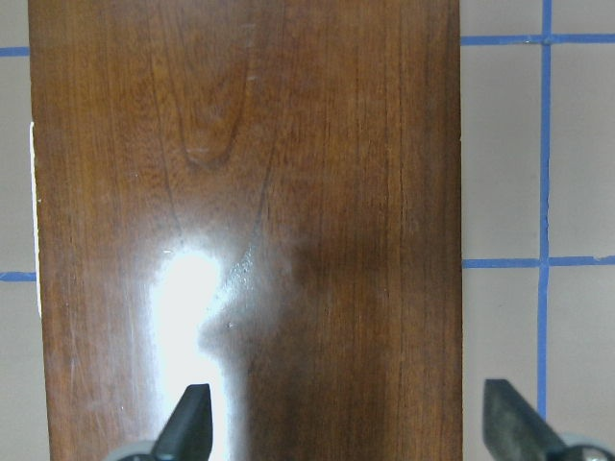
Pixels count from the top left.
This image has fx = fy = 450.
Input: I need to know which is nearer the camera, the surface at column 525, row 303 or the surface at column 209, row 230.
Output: the surface at column 209, row 230
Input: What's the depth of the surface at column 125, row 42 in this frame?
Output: 10.4 inches
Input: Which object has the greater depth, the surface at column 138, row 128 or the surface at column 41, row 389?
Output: the surface at column 41, row 389
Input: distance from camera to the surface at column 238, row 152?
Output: 10.6 inches
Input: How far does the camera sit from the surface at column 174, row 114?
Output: 10.5 inches
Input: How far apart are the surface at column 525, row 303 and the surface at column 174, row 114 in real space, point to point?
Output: 16.4 inches
